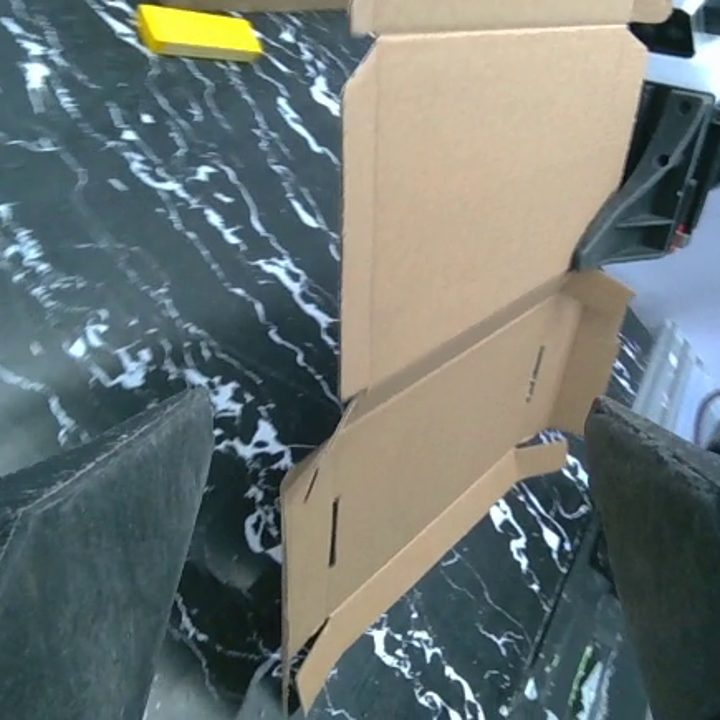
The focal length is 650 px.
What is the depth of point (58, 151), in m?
0.365
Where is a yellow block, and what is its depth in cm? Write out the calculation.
Pixel: (172, 32)
Edge pixels: (137, 27), (259, 42)
Size in the image = sqrt((259 - 137)^2 + (42 - 27)^2) = 123 px
Actual size: about 9.1 cm
Depth = focal length * actual size / size in the image = 650 * 9.1 / 123 = 48.1 cm
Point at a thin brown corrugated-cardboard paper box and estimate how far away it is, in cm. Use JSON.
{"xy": [492, 95], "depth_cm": 25.4}
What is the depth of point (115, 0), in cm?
43.4
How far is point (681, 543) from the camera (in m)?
0.095
